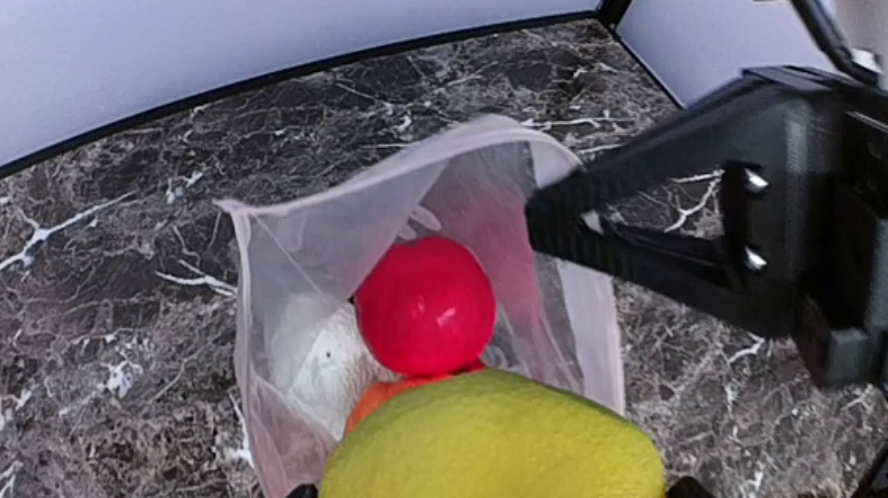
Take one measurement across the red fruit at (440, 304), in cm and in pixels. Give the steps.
True size: about 7.0 cm
Opposite edges: (359, 318), (492, 296)
Apparent size = sqrt((492 - 359)^2 + (318 - 296)^2) = 135 px
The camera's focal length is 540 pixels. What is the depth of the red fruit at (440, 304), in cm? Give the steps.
Depth = focal length * true size / apparent size = 540 * 7.0 / 135 = 28.0 cm
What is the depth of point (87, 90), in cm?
41.4
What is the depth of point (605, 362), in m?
0.161
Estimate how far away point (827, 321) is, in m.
0.106
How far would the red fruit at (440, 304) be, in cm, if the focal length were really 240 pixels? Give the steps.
Depth = focal length * true size / apparent size = 240 * 7.0 / 135 = 12.4 cm
